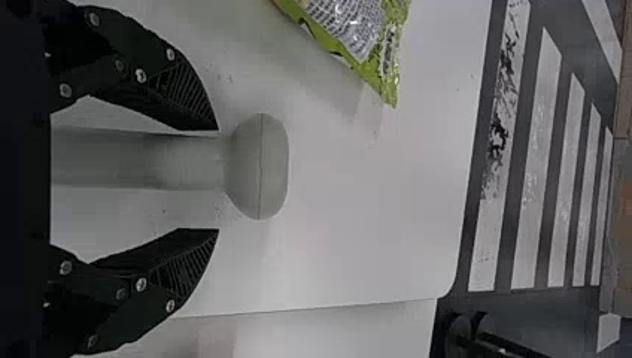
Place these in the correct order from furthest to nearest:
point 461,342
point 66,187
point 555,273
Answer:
point 555,273 > point 461,342 > point 66,187

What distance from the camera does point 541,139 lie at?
2.869 metres

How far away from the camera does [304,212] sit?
0.289 metres

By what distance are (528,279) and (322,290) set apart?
10.436ft

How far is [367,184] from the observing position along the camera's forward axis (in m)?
0.340

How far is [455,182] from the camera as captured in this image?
455mm

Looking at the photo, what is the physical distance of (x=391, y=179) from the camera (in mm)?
364

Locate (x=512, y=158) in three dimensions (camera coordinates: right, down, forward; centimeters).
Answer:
(145.5, -14.3, 245.3)

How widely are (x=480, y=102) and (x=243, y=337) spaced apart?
2.218m

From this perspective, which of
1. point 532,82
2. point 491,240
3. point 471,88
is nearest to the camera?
point 471,88

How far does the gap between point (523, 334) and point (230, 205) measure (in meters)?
3.424

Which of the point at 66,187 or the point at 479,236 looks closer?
the point at 66,187

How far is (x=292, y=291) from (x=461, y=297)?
209.1 centimetres

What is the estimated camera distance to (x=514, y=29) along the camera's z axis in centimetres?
238.6

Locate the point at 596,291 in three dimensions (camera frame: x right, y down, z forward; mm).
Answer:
(3943, 1631, 4590)

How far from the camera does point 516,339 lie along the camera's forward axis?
269.9 centimetres

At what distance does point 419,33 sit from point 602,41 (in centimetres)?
539.6

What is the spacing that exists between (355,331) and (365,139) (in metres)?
0.222

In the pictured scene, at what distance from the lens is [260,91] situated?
25.6 cm

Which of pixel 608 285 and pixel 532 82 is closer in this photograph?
pixel 532 82

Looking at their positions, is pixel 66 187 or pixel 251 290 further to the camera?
pixel 251 290

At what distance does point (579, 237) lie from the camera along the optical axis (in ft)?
12.618

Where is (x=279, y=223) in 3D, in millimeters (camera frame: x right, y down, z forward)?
(-35, 38, 273)
